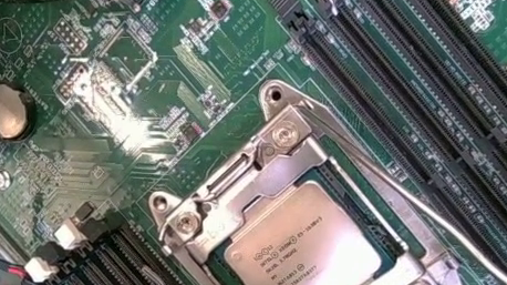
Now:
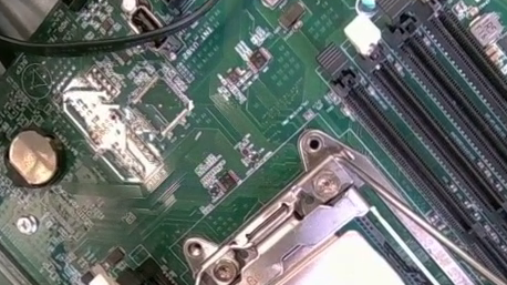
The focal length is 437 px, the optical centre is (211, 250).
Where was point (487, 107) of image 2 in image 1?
[447, 53]
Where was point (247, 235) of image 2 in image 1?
[208, 187]
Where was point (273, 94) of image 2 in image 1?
[235, 44]
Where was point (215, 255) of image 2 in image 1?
[178, 208]
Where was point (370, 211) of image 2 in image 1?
[329, 161]
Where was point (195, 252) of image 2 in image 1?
[160, 206]
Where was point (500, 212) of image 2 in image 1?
[460, 161]
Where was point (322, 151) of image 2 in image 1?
[283, 101]
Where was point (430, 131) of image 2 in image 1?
[389, 79]
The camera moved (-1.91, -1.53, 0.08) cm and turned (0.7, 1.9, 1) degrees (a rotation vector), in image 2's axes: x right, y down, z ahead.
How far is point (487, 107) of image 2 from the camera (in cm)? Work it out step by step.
In image 1: (447, 53)
Lens distortion: small
Without the rotation = (447, 53) rotated by (-0.7, -1.9, -1) degrees = (424, 59)
Shift in x = 424 - 487 = -63 px
Pixels from centre = 424 - 211 = 213 px
Depth = (focal length × move right - pixels from centre × move ahead) / shift = (437 × (-1.91) - 213 × 0.08) / (-63) = (-834.67 - 17.04) / (-63) = -851.71 / (-63) = 13.5 cm
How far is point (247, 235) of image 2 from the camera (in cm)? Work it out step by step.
In image 1: (208, 187)
Lens distortion: small
Without the rotation = (208, 187) rotated by (-0.7, -1.9, -1) degrees = (192, 193)
Shift in x = 192 - 247 = -55 px
Pixels from centre = 192 - 211 = -19 px
Depth = (focal length × move right - pixels from centre × move ahead) / shift = (437 × (-1.91) - (-19) × 0.08) / (-55) = (-834.67 - (-1.52)) / (-55) = -833.15 / (-55) = 15.1 cm
